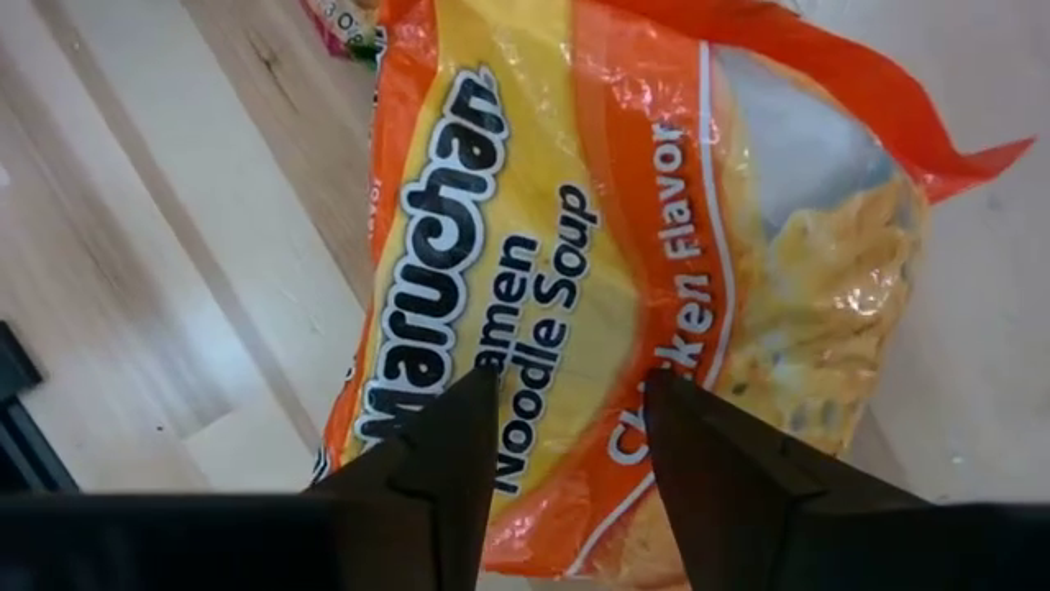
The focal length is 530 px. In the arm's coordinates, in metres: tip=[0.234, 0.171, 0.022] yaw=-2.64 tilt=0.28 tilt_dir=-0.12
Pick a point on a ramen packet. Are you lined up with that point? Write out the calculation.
Ramen packet: at (573, 261)
Spot straight below the gripper: (578, 388)
Offset right in the picture ≈ 0.000 m
Offset up in the picture ≈ 0.026 m
Picture right, in the arm's axes = (cos(yaw), sin(yaw)) = (cos(-2.64), sin(-2.64)) = (-0.877, -0.481)
Picture up, in the arm's axes = (-sin(yaw), cos(yaw)) = (0.481, -0.877)
Move = offset right · picture right + offset up · picture up = 0.000 · (-0.877, -0.481) + 0.026 · (0.481, -0.877) = (0.013, -0.023) m
Target = tip + move = (0.234, 0.171) + (0.013, -0.023) = (0.247, 0.148) m
Length of the move = √(0.013² + (-0.023)²) = 0.026 m
Lined up (within 0.02 m)? 0.026 ≥ 0.02, so no
